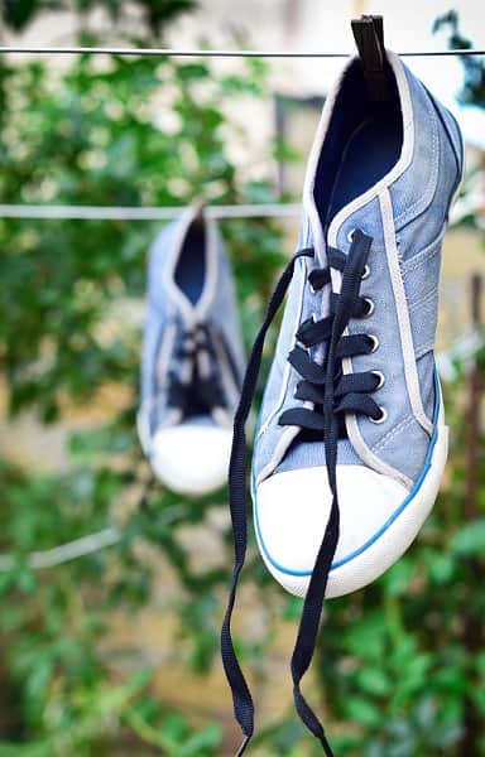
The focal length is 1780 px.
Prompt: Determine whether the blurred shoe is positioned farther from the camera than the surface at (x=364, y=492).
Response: yep

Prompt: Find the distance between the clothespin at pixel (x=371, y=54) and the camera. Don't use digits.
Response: ninety-seven centimetres

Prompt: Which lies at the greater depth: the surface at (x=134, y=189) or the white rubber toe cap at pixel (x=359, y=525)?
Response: the surface at (x=134, y=189)

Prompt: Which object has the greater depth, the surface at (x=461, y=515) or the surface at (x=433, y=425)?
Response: the surface at (x=461, y=515)

